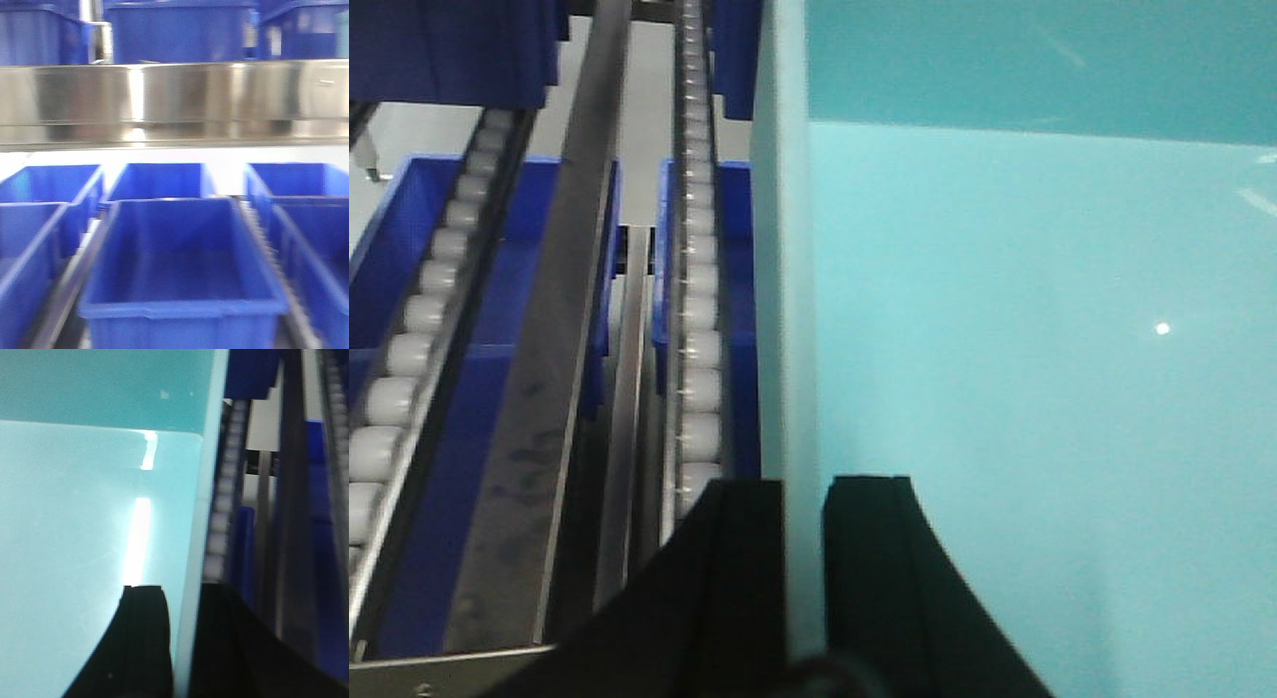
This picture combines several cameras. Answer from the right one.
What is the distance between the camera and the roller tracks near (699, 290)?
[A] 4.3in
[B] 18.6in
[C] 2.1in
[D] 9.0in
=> B
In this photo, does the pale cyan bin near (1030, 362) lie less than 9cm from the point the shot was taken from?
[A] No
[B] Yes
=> A
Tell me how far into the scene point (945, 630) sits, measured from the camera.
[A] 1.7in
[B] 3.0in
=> B
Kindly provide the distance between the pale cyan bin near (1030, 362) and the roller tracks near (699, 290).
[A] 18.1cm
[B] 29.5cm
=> B
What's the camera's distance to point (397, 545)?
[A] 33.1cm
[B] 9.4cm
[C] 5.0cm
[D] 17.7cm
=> A
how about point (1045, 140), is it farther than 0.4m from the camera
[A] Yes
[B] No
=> B
